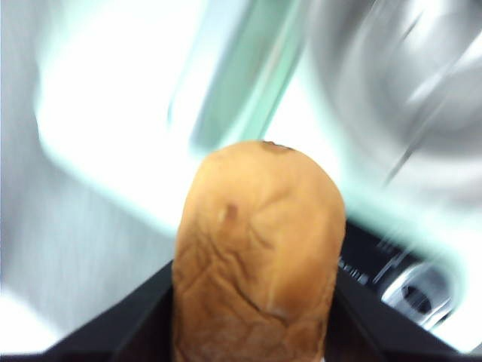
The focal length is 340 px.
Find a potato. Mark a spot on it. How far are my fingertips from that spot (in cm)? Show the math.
Where the fingertips would meet: at (249, 261), depth ≈ 12.3 cm
Potato: at (260, 253), depth ≈ 7.9 cm
Forward = object depth − fingertip depth = 7.9 − 12.3 = -4.4 cm
Right of the fingertips ≈ 0.2 cm
Down from the fingertips ≈ -1.3 cm
Total distance = √(forward² + right² + down²) = √((-4.4)² + 0.2² + (-1.3)²) = 4.6 cm
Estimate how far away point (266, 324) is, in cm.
8.0
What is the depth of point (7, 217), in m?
0.394
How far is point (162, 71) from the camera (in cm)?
22.0
